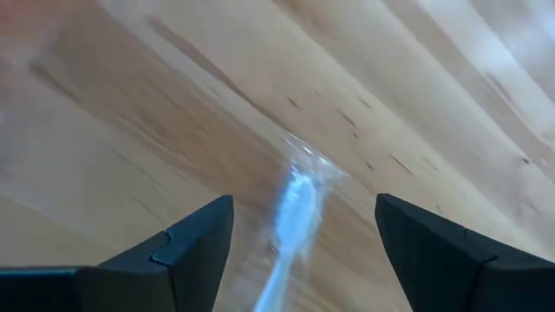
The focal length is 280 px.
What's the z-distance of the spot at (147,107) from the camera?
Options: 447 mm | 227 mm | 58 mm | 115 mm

115 mm

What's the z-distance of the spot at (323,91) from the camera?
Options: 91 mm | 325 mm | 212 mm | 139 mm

139 mm

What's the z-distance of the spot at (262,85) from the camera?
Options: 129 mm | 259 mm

129 mm

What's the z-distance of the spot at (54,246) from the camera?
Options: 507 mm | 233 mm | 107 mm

107 mm

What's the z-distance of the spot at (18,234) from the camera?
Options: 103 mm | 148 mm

103 mm

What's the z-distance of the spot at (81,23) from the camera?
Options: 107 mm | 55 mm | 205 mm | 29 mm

107 mm

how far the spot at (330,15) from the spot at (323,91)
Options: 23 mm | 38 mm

38 mm

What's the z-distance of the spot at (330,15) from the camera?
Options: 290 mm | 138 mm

138 mm

